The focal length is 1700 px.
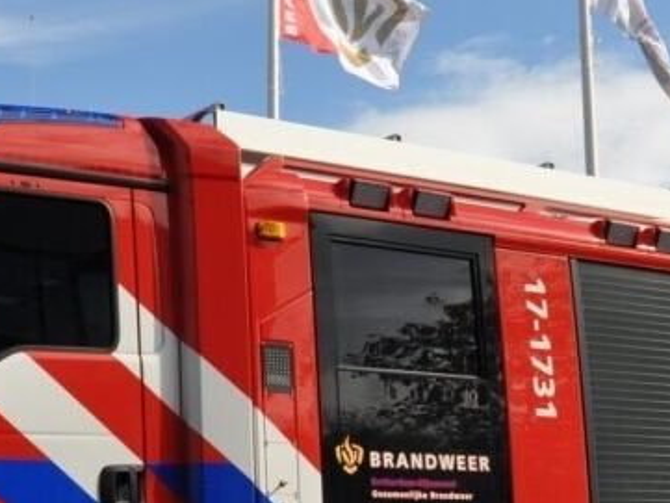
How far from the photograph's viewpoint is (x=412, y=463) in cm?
764

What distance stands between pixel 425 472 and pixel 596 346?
4.55 feet

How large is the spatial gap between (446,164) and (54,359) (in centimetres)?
272

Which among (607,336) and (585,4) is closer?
(607,336)

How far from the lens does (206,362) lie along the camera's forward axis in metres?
7.06

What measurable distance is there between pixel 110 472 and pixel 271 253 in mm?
1247

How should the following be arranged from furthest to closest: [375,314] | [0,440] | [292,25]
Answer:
[292,25], [375,314], [0,440]

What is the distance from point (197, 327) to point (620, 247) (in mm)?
2769

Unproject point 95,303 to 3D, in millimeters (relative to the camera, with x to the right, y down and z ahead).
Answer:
(-978, 213, 6913)

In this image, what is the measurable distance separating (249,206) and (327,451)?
1.12m

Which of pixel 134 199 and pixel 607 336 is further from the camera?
pixel 607 336

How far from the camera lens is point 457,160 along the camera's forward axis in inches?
346

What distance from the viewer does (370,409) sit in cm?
759

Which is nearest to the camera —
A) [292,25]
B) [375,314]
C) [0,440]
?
[0,440]

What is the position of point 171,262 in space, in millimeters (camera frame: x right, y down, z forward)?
(-689, 48, 7142)

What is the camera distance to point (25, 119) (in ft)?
23.1

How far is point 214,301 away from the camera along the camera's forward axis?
714 cm

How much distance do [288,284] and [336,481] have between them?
885 mm

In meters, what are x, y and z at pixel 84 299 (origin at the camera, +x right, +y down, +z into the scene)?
(-1.02, 0.20, 6.89)

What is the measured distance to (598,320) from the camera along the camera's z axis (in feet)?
28.4

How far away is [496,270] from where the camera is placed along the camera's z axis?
8.27m

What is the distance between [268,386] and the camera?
23.7ft

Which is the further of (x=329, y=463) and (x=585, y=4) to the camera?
(x=585, y=4)
